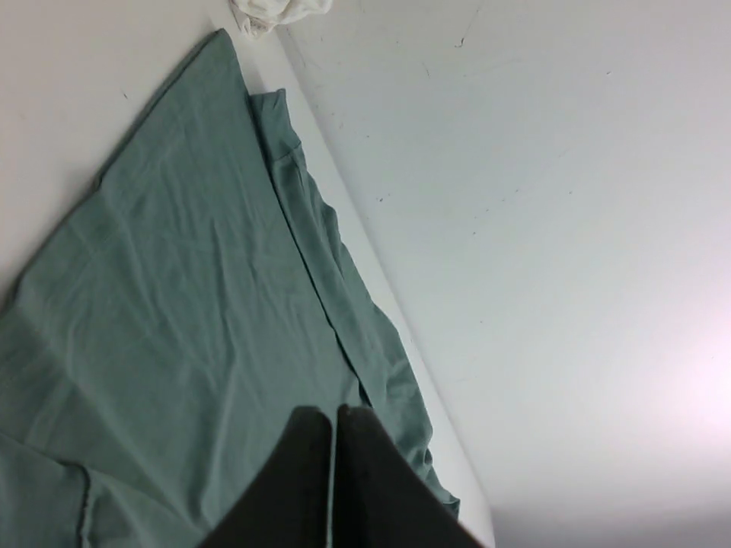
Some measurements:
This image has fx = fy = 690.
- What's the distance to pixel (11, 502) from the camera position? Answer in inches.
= 9.2
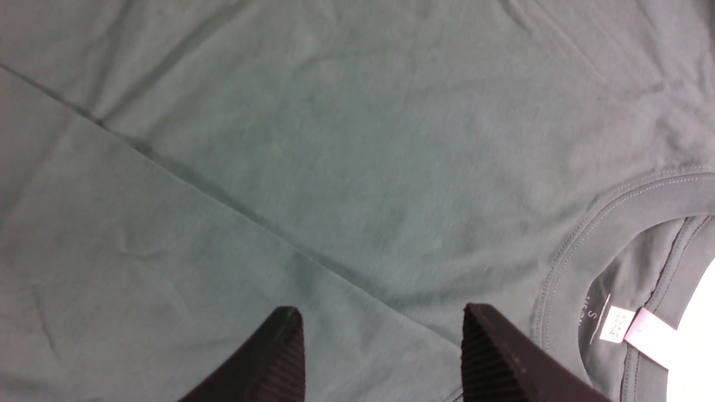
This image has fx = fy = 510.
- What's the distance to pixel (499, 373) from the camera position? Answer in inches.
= 3.6
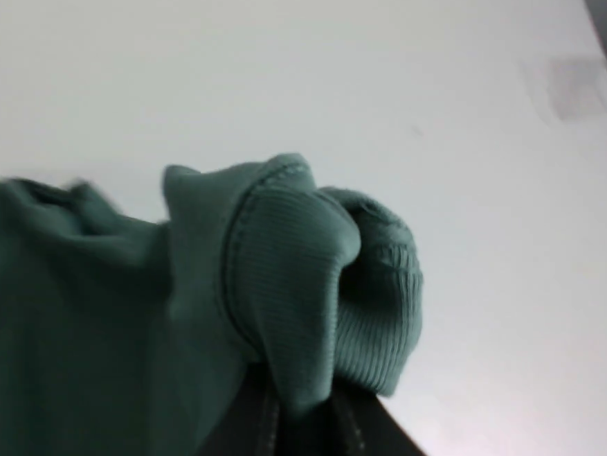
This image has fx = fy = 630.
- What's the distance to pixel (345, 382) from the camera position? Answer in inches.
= 4.1
